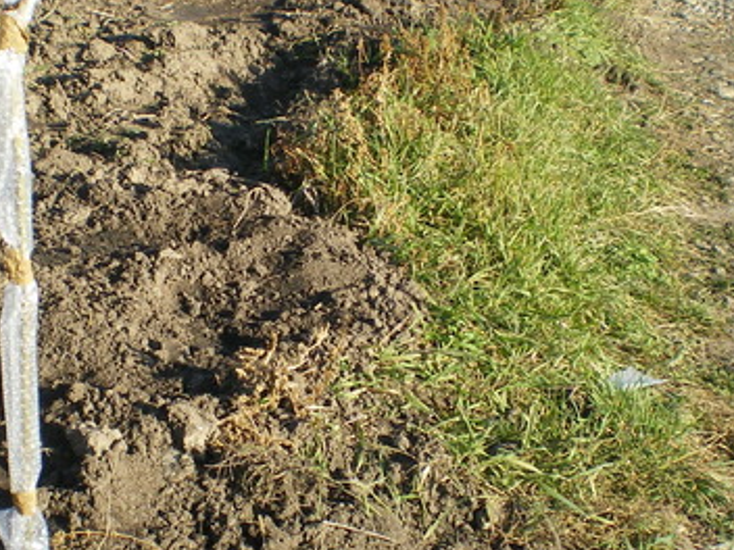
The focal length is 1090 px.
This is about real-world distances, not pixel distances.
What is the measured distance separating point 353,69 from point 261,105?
0.56 metres

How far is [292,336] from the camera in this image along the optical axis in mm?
4082

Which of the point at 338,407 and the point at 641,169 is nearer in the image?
the point at 338,407

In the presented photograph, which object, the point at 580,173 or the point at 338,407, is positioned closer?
the point at 338,407

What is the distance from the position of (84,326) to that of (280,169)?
1.50 metres

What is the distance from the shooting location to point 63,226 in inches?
183

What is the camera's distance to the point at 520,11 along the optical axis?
23.1 ft

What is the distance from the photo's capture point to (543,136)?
5.62 metres

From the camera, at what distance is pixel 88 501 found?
3308 mm

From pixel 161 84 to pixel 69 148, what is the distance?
2.52 ft

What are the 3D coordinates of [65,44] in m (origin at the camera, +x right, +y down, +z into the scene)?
(-1.79, -1.37, 6.28)

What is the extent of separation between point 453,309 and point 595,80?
2870 mm

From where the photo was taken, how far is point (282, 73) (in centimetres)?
637

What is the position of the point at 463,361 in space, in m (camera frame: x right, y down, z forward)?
(0.36, 0.33, 4.22)

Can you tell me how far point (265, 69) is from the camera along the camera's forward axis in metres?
6.38

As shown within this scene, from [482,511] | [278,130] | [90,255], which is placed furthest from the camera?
[278,130]

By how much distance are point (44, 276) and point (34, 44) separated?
8.11 ft

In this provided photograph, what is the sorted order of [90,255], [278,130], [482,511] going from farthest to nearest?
[278,130] → [90,255] → [482,511]

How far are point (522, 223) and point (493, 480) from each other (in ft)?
5.09

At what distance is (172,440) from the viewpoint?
3.58m

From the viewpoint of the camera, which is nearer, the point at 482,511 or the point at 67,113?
the point at 482,511

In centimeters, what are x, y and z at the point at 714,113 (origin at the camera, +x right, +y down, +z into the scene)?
(214, -101, 701)

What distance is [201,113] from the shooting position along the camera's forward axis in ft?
18.9
